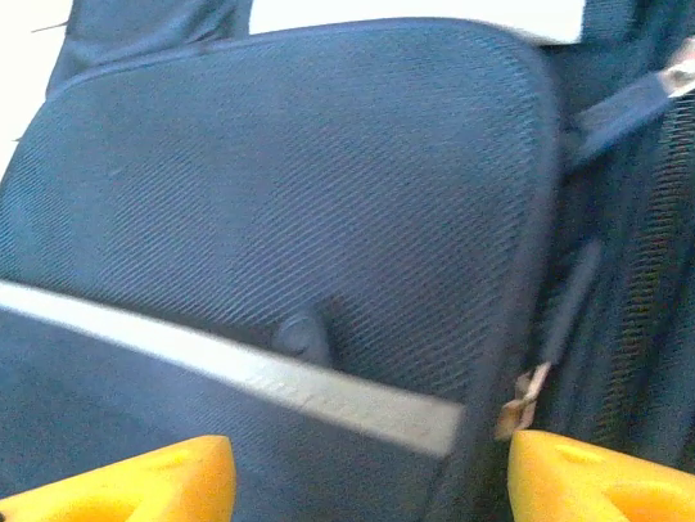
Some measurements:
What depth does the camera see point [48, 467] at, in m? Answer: 0.164 metres
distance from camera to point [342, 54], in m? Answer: 0.143 metres
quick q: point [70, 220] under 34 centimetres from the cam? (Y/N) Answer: Y
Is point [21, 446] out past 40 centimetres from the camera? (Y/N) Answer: N
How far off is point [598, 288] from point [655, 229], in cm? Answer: 1.6 centimetres
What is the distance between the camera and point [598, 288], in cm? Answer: 10.2 centimetres
